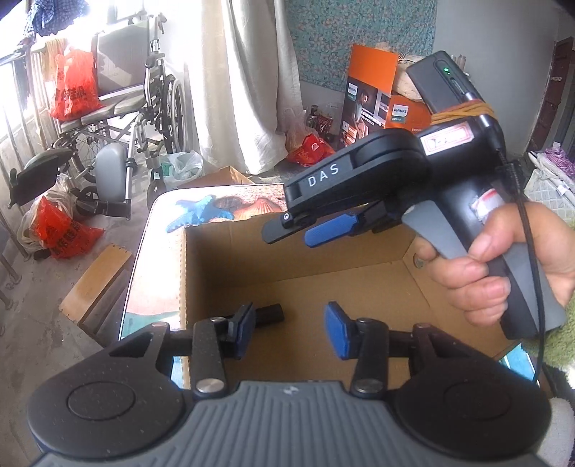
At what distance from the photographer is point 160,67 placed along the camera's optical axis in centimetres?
113.2

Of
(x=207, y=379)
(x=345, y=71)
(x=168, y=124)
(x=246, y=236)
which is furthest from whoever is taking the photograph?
(x=345, y=71)

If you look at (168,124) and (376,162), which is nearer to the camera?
(376,162)

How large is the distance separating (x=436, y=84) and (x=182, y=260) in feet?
0.85

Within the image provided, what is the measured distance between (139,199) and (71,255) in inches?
18.76

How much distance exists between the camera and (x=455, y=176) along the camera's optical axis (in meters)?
0.15

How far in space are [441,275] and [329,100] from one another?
1.94m

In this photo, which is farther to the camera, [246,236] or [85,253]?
[85,253]

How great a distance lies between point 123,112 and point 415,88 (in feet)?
4.45

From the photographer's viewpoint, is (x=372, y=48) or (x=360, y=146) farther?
(x=372, y=48)

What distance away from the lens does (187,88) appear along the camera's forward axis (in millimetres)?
1178

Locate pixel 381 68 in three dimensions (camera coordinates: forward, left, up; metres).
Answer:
(1.076, -0.459, 0.887)

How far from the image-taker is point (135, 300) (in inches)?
12.89

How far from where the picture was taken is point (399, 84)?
1.07 m

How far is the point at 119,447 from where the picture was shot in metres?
0.03

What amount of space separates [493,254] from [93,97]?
1409 millimetres

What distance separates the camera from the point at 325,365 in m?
0.30

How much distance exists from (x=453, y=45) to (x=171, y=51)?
216.8cm

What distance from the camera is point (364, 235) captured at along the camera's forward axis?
1.179 feet

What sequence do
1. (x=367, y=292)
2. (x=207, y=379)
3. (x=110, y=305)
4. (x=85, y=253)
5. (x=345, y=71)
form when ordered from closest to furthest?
1. (x=207, y=379)
2. (x=367, y=292)
3. (x=110, y=305)
4. (x=85, y=253)
5. (x=345, y=71)

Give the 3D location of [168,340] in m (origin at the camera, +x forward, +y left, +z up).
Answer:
(0.085, 0.043, -0.034)

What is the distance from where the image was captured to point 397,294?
1.216ft

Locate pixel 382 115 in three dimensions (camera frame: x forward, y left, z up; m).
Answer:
(1.196, -0.476, 0.663)
